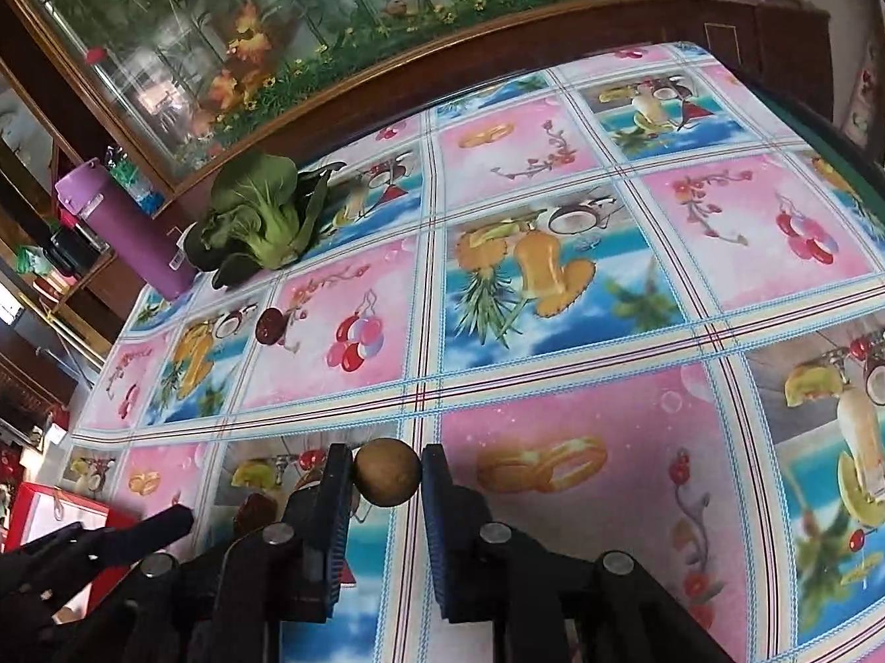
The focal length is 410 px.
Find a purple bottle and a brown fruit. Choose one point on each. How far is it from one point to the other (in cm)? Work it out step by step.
Purple bottle: at (87, 191), depth ≈ 34.8 cm
Brown fruit: at (384, 465), depth ≈ 11.2 cm
Difference across the image ≈ 40.4 cm
Depth difference = 34.8 - 11.2 = 23.6 cm
Total distance = sqrt(difference across the image^2 + depth difference^2) = sqrt(40.4^2 + 23.6^2) = 46.8 cm
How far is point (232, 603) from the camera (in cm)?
5.6
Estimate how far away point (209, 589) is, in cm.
6.6
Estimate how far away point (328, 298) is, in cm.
28.9
